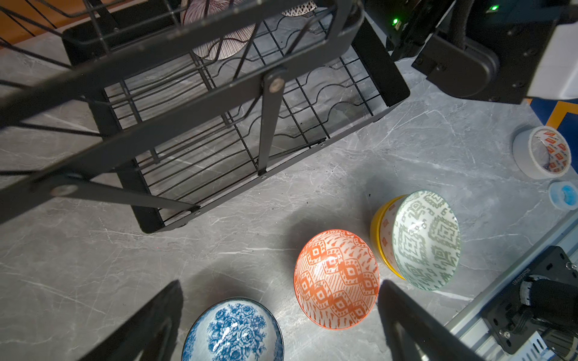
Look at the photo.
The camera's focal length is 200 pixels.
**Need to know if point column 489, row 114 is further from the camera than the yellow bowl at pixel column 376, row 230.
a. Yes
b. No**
a

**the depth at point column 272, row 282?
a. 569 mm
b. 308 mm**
b

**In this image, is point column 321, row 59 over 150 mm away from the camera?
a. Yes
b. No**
b

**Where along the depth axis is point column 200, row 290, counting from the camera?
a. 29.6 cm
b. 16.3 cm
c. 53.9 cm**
a

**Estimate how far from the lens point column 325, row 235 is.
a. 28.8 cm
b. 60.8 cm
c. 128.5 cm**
a

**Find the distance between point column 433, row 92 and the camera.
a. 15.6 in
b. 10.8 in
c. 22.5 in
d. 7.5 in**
a

